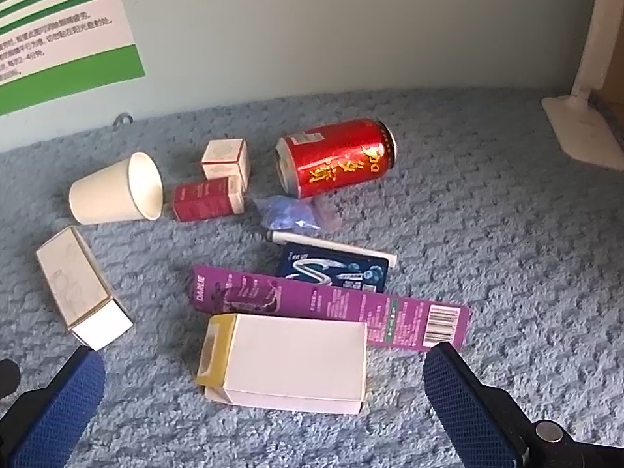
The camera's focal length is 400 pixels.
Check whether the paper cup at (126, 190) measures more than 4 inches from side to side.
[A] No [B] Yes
A
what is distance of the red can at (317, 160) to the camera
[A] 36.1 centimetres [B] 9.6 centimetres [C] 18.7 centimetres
A
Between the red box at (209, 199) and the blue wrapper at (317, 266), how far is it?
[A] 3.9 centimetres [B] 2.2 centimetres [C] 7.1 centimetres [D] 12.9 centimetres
D
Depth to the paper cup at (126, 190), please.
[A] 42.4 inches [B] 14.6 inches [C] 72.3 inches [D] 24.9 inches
B
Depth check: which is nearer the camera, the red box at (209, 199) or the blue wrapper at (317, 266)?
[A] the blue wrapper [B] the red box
A
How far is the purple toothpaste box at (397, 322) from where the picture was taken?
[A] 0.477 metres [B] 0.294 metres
B
